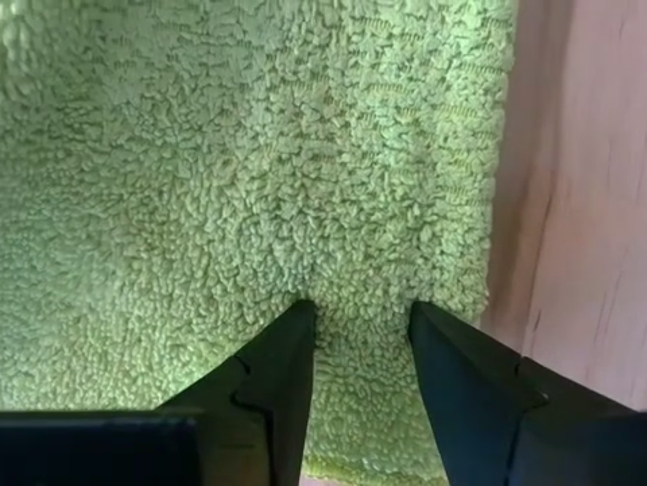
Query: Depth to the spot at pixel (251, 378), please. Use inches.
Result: 2.6in
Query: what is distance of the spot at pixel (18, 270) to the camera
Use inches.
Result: 4.4in
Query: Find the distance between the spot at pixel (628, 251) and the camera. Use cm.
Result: 9.1cm
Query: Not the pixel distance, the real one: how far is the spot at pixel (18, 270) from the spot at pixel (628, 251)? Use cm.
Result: 14.5cm
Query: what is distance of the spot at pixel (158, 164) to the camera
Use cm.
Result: 10.3cm
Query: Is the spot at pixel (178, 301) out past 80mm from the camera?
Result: yes
